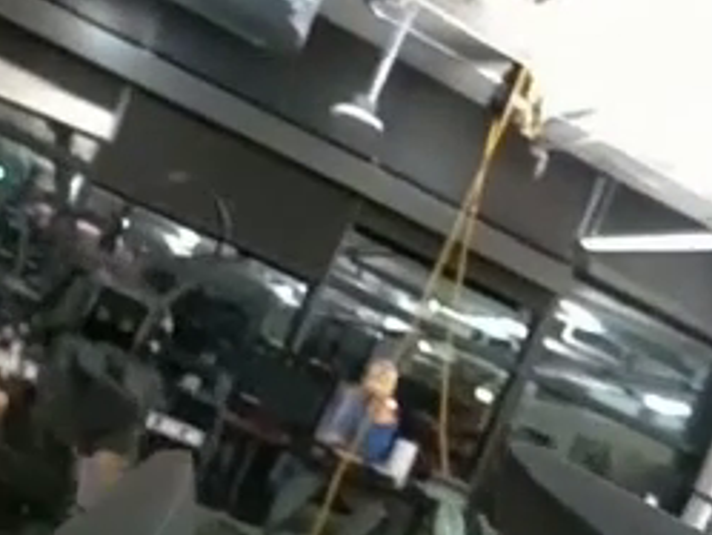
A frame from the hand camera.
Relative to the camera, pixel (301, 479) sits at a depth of 3775 mm.
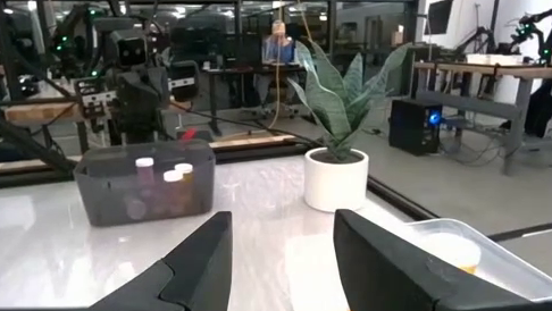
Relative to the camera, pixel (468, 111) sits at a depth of 2969 mm.
